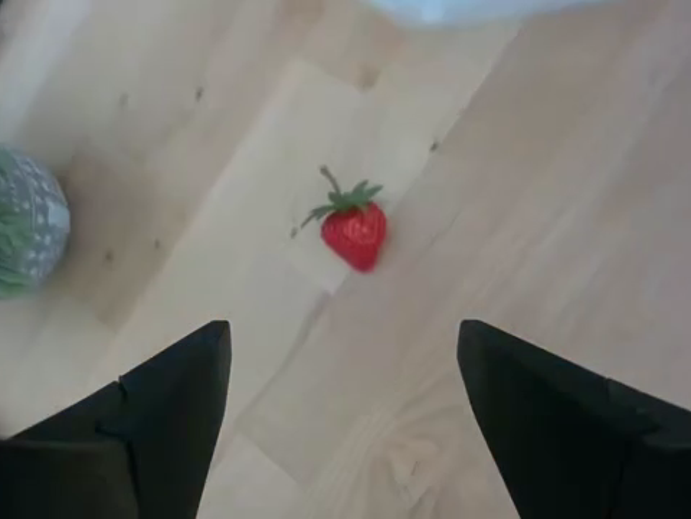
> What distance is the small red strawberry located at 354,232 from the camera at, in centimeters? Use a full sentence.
The small red strawberry located at 354,232 has a depth from the camera of 22.0 cm.
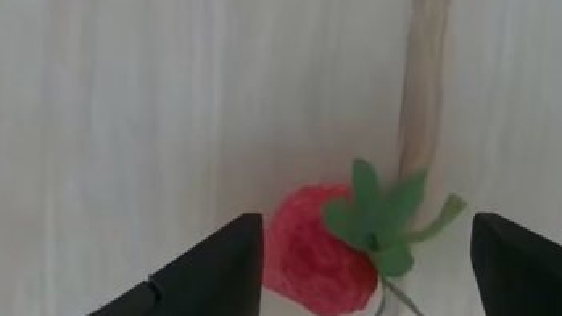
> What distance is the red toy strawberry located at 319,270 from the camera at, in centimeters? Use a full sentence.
The red toy strawberry located at 319,270 has a depth from the camera of 12.7 cm.
